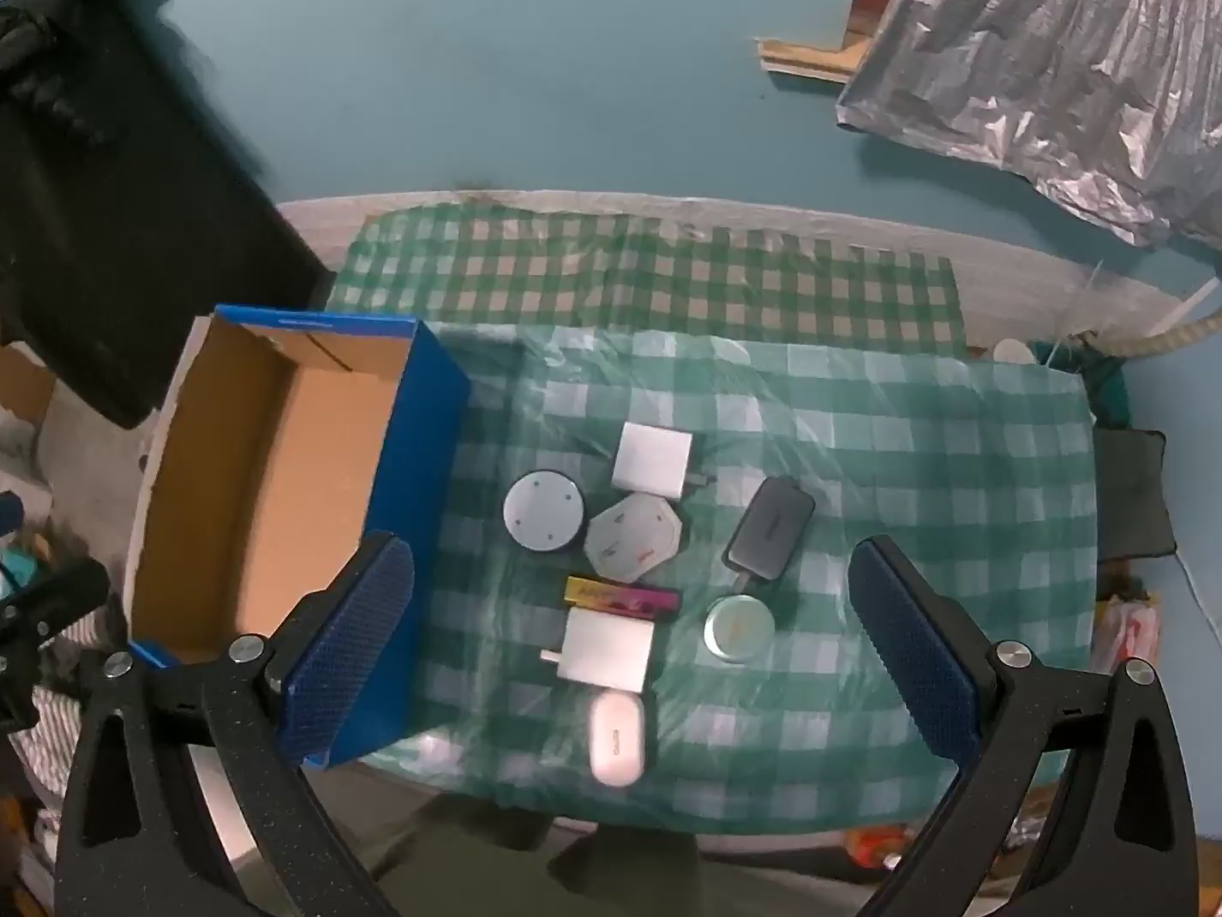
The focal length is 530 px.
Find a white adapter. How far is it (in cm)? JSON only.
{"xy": [608, 650], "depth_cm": 31.8}
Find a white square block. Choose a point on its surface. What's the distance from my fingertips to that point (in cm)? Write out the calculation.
Where the fingertips would meet: pixel (634, 535), depth ≈ 12.9 cm
White square block: pixel (653, 462), depth ≈ 36.9 cm
Ahead = object depth − fingertip depth = 36.9 − 12.9 = 24.0 cm
Right of the fingertips ≈ 1.5 cm
Down from the fingertips ≈ 1.4 cm
Straight-line distance = √(ahead² + right² + down²) = √(24.0² + 1.5² + 1.4²) = 24.1 cm
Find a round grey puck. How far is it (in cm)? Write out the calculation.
Position in the image: (542, 510)
Edge pixels: (502, 511), (584, 511)
Apparent size = 584 − 502 = 82 px
Physical size ≈ 5.8 cm
Distance from the camera = focal length × physical size / apparent size = 530 × 5.8 / 82 = 37.5 cm
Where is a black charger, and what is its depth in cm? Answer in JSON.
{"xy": [769, 528], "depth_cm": 33.5}
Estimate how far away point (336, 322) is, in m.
0.341
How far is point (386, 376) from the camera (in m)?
0.430
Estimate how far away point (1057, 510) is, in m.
0.342
